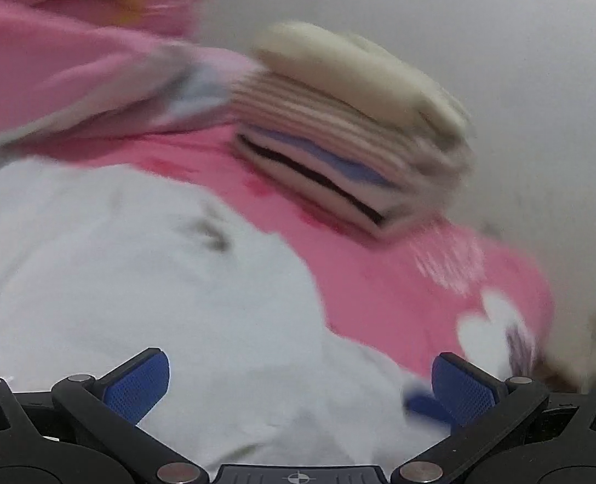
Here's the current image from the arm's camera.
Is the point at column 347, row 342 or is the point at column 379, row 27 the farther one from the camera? the point at column 379, row 27
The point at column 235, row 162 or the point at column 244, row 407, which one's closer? the point at column 244, row 407
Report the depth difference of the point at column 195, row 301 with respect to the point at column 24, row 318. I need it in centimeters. 6.5 cm
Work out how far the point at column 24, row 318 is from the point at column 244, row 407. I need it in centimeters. 15.2 cm
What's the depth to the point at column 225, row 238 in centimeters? 35.1 cm
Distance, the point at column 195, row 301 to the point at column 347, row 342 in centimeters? 11.3 cm
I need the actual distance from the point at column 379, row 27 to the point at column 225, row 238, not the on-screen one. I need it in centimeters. 123.9 cm
